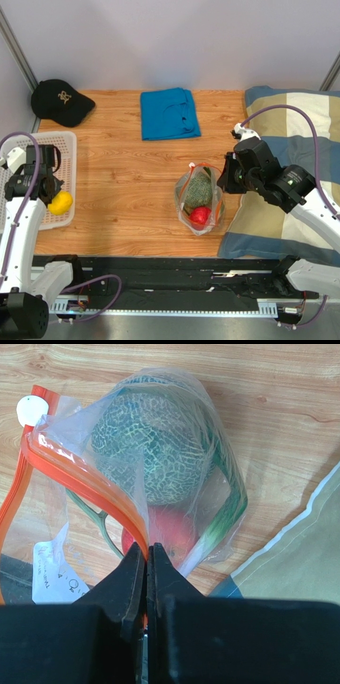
the point at [303, 496] observed depth = 0.325 metres.
the point at [321, 478] observed depth = 0.318 metres.
the point at [323, 620] observed depth = 0.034 metres.
